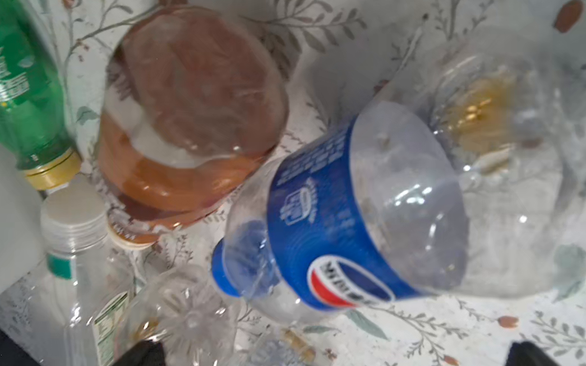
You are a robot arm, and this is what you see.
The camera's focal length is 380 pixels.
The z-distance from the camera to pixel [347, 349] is 23.4 cm.
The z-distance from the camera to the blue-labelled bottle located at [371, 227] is 9.4 cm.
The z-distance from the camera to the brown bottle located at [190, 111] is 11.6 cm.
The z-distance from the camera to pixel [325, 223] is 10.5 cm.
